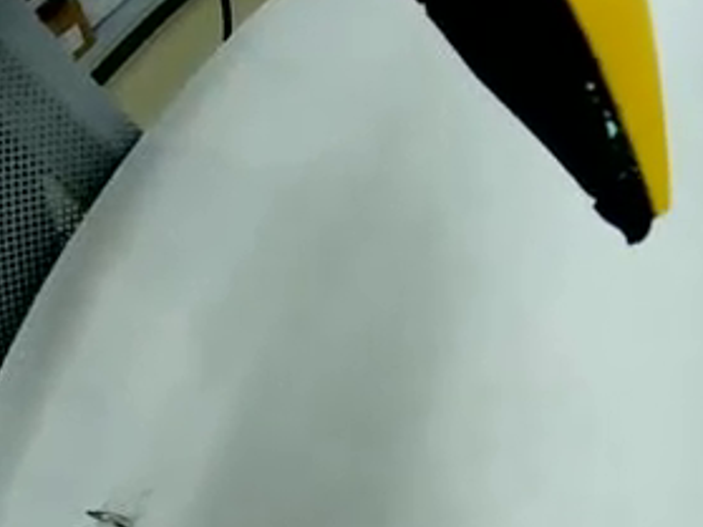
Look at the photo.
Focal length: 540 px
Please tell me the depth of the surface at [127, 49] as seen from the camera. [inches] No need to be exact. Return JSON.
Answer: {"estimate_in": 58}
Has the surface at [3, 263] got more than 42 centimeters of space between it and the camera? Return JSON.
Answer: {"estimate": false}
